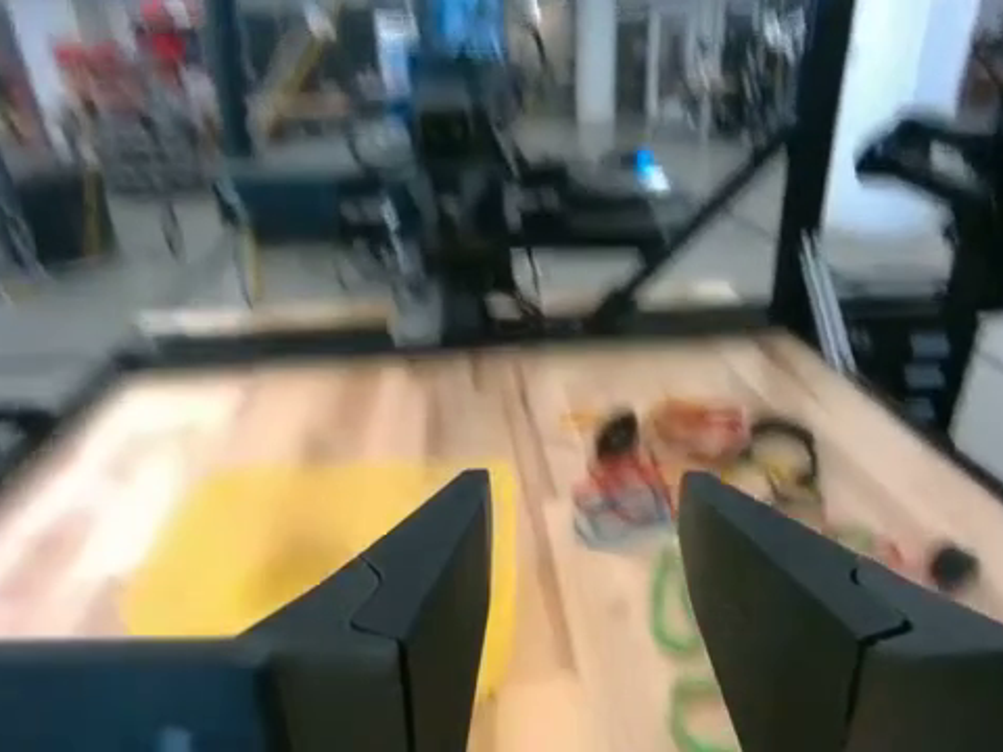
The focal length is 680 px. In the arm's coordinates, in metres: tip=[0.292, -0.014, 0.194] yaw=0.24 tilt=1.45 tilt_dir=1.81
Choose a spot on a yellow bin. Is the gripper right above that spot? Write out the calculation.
Yellow bin: at (266, 529)
Where the gripper would land: below the image
Gap right in the image: about -0.155 m
Gap up in the image: about 0.203 m
Image right, in the arm's axes = (cos(yaw), sin(yaw)) = (cos(0.24), sin(0.24)) = (0.971, 0.238)
Image up, in the arm's axes = (-sin(yaw), cos(yaw)) = (-0.238, 0.971)
Move = gap right * image right + gap up * image up = -0.155 * (0.971, 0.238) + 0.203 * (-0.238, 0.971) = (-0.199, 0.160) m
Target = tip + move = (0.292, -0.014) + (-0.199, 0.160) = (0.093, 0.146) m
Distance to move = sqrt((-0.199)^2 + 0.160^2) = 0.255 m
Lined up (within 0.02 m)? 0.255 >= 0.02, so no
